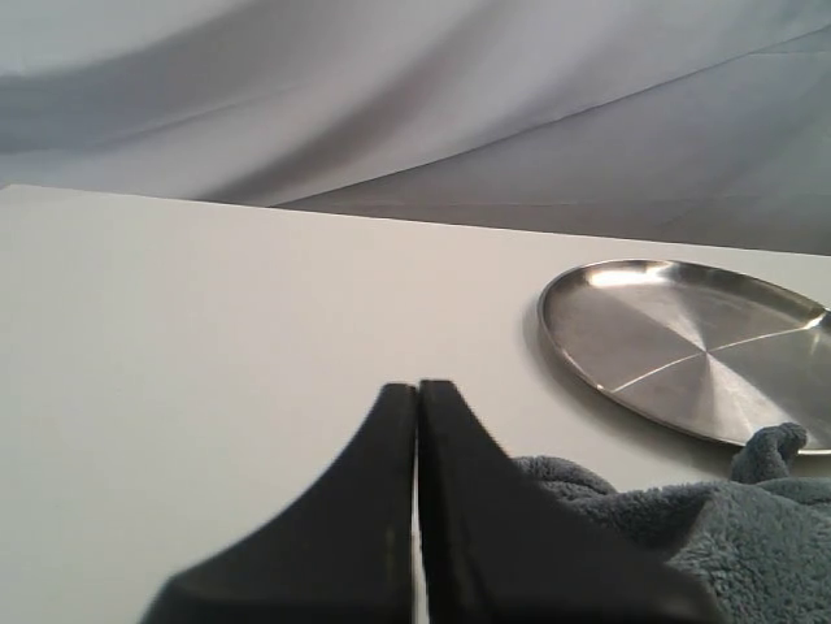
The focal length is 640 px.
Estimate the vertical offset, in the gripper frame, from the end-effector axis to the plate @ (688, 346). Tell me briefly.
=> You'd move 149 mm down.
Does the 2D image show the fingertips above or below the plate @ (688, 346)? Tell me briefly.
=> In the 2D image, the fingertips are below the plate @ (688, 346).
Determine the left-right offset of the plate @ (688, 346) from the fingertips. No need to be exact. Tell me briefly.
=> Looks like 211 mm right.
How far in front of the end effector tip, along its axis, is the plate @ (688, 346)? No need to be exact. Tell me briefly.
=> The plate @ (688, 346): 349 mm.
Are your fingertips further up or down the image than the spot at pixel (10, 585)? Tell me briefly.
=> The fingertips are further up in the image.
